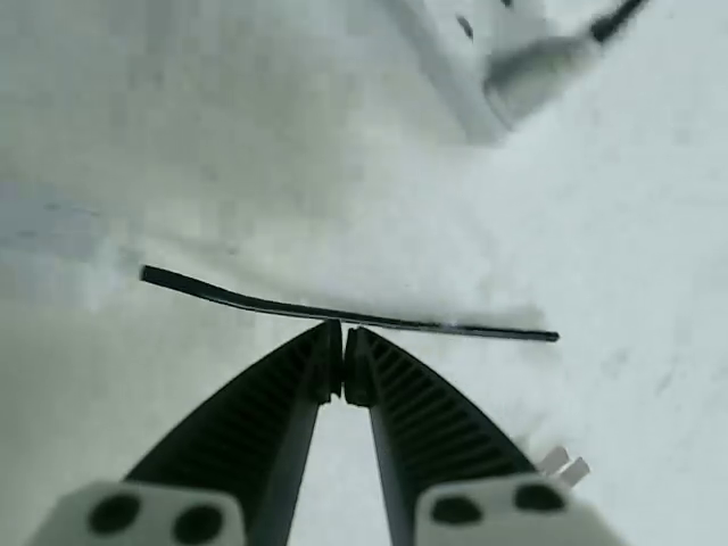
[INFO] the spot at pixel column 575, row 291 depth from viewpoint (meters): 0.164
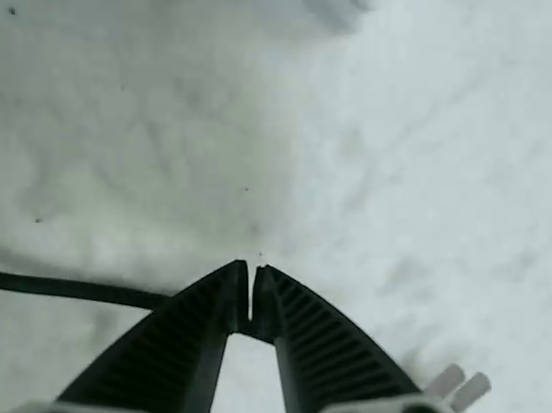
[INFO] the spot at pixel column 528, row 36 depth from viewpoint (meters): 0.110
